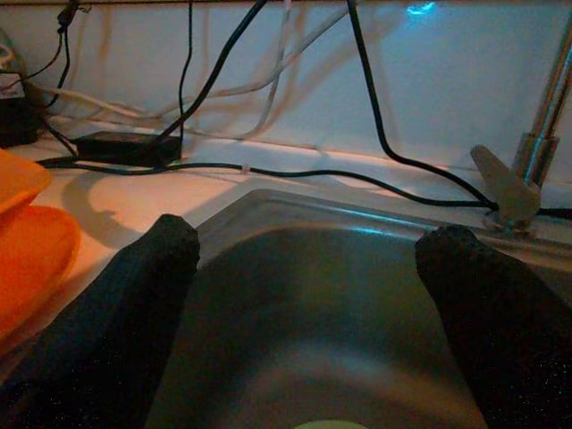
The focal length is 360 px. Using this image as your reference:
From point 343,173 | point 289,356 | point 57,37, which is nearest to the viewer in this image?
point 289,356

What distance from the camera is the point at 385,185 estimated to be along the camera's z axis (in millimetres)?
397

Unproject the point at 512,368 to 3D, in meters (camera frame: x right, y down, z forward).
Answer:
(0.043, 0.030, 0.068)

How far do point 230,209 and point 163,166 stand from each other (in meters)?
0.158

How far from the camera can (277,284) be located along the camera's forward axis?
338mm

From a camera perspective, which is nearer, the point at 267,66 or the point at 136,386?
the point at 136,386

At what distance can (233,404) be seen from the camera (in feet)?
1.056

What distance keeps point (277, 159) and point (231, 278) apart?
195 mm

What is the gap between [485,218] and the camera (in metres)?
0.347

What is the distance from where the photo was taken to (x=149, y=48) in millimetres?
455

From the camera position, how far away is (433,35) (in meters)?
0.328

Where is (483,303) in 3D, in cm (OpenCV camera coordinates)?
(4.2, 2.0, 7.7)

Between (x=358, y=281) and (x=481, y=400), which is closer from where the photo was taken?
(x=481, y=400)

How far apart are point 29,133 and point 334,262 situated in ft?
1.692

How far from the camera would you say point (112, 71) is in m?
0.498

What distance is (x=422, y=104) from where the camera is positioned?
0.357 meters

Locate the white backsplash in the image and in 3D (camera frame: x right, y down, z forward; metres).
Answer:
[446,80], at (0.152, -0.122, 0.340)

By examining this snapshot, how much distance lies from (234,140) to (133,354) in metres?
0.423
